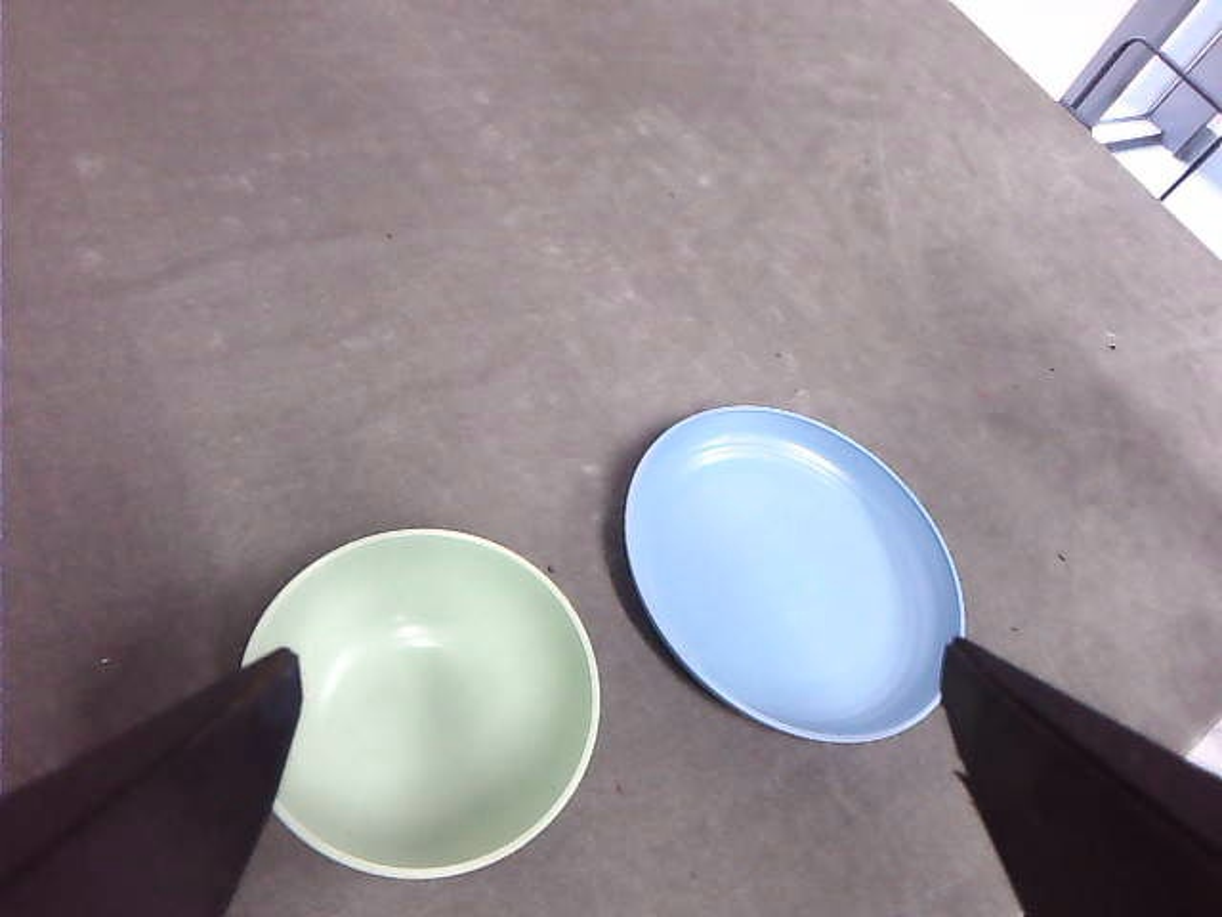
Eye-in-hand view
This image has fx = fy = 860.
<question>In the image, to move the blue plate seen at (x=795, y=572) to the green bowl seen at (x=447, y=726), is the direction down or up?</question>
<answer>down</answer>
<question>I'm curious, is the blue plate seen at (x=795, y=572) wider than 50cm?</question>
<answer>no</answer>
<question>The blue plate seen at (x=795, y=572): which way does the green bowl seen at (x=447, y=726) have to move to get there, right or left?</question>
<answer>right</answer>
